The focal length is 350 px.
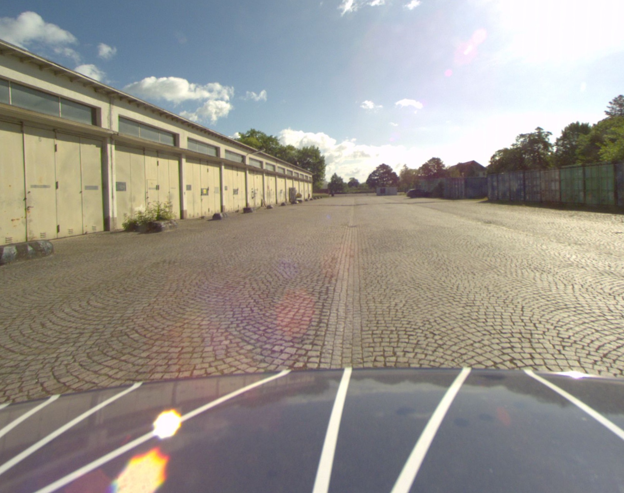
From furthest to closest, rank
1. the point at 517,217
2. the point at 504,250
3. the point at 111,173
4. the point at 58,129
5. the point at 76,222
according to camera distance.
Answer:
the point at 517,217
the point at 111,173
the point at 76,222
the point at 58,129
the point at 504,250

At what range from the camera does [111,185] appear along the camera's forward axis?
14651mm

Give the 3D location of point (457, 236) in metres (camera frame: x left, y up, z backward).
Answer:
(-5.09, 0.36, -11.74)

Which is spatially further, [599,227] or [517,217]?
[517,217]

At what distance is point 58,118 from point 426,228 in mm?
13998

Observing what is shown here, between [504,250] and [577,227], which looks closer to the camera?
[504,250]

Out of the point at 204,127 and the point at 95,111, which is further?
the point at 204,127

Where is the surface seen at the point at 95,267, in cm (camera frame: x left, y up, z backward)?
(477, -39, -859)

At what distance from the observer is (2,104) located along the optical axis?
34.0 feet

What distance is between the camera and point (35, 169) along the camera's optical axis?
37.9 ft

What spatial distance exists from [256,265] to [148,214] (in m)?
8.50

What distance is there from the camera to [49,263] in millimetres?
9139

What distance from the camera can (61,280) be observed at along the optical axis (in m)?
7.55

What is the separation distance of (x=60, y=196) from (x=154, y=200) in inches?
216

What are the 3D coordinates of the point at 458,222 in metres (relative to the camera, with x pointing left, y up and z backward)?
(-7.29, 1.19, -16.63)

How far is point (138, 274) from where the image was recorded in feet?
25.4

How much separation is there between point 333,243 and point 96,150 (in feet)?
32.6

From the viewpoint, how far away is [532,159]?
217ft

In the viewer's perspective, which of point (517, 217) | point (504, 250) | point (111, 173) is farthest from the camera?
point (517, 217)

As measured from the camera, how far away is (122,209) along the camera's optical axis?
15.6 meters

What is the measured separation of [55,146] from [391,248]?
11450 mm

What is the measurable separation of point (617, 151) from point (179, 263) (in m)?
32.4

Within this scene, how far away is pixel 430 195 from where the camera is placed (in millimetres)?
54391
